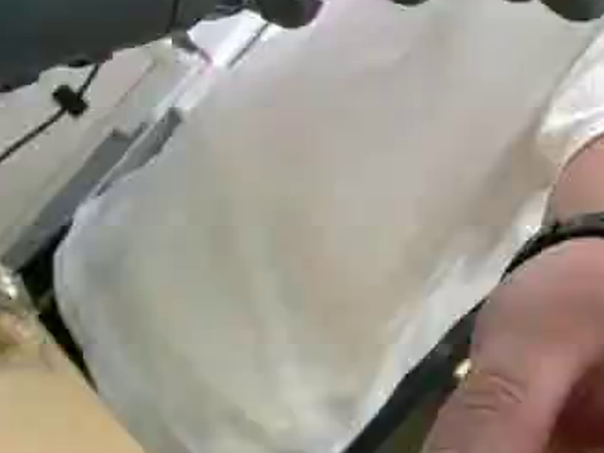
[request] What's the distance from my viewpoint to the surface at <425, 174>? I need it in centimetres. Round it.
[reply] 60 centimetres.
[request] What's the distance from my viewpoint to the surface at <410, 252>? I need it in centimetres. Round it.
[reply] 62 centimetres.
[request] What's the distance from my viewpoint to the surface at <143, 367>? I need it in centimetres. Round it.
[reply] 71 centimetres.
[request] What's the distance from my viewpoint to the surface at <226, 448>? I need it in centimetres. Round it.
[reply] 69 centimetres.
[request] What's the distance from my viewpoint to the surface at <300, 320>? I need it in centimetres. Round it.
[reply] 66 centimetres.
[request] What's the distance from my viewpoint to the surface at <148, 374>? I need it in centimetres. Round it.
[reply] 71 centimetres.
